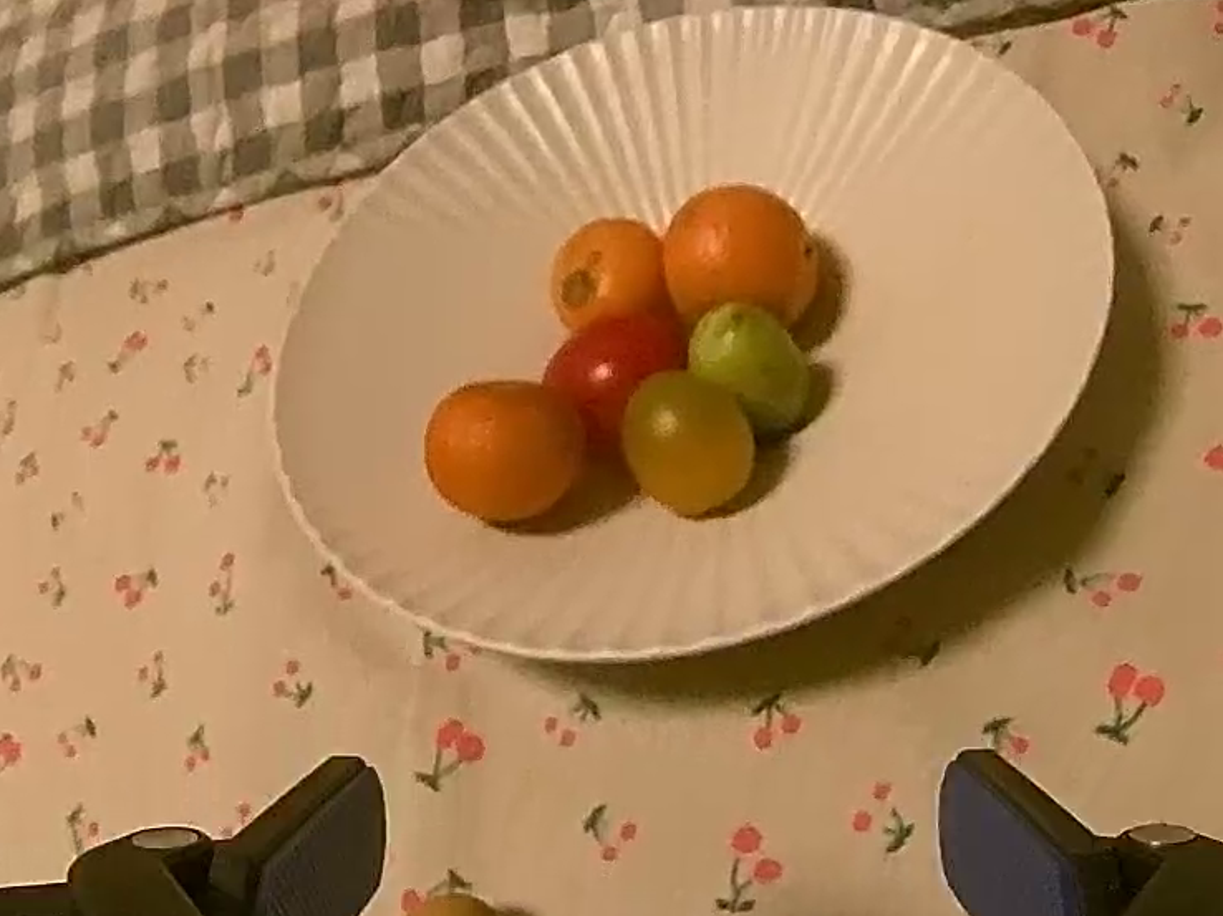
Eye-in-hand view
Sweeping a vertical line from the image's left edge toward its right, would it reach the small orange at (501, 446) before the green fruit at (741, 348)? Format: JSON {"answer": "yes"}
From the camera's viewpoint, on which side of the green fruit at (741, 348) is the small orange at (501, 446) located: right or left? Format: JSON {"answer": "left"}
